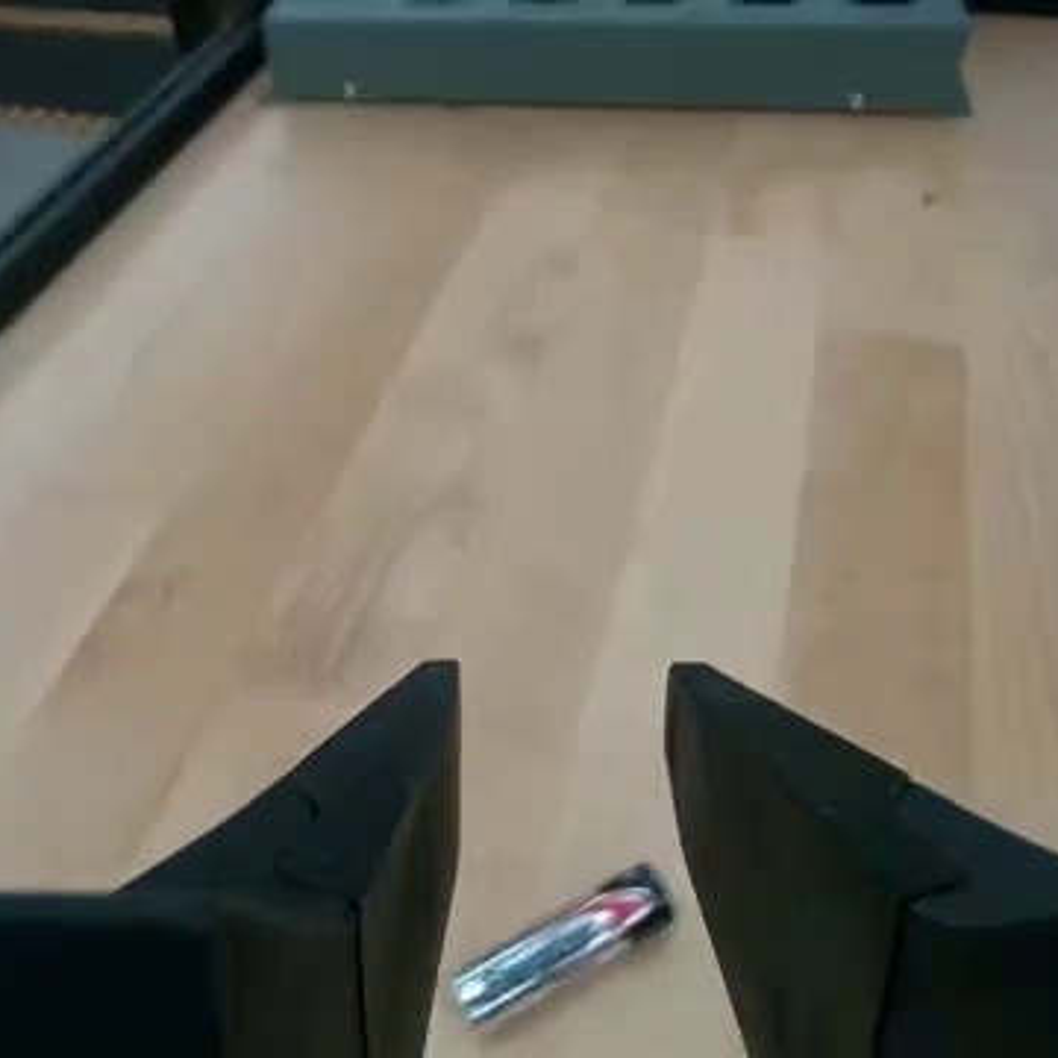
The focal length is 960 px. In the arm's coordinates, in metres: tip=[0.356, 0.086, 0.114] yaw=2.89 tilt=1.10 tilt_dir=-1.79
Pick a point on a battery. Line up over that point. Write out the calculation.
Battery: at (562, 947)
Where the gripper would land: (584, 1031)
Offset right in the picture ≈ -0.004 m
Offset up in the picture ≈ 0.015 m
Picture right, in the arm's axes = (cos(yaw), sin(yaw)) = (cos(2.89), sin(2.89)) = (-0.969, 0.249)
Picture up, in the arm's axes = (-sin(yaw), cos(yaw)) = (-0.249, -0.969)
Move = offset right · picture right + offset up · picture up = -0.004 · (-0.969, 0.249) + 0.015 · (-0.249, -0.969) = (0.000, -0.016) m
Goal = tip + move = (0.356, 0.086) + (0.000, -0.016) = (0.356, 0.070) m
Distance to move = √(0.000² + (-0.016)²) = 0.016 m
Lined up before moving (within 0.02 m)? 0.016 < 0.02, so yes
